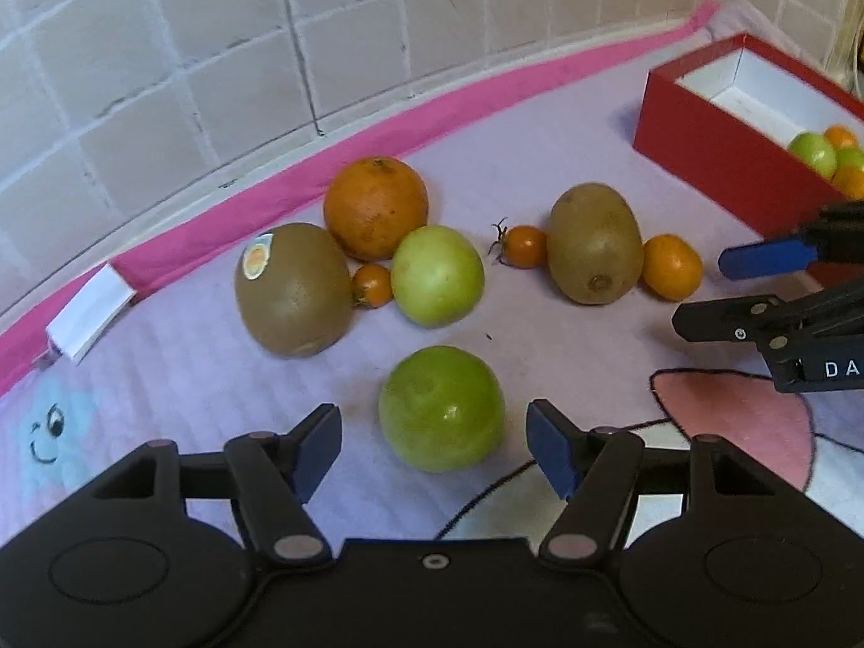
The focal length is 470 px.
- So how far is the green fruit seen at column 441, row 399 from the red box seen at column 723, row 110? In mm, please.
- About 245mm, straight-line.
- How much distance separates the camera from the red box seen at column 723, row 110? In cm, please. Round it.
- It's 24cm away.
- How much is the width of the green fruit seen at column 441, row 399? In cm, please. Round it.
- About 5cm.
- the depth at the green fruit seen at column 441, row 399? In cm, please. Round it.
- 17cm from the camera.
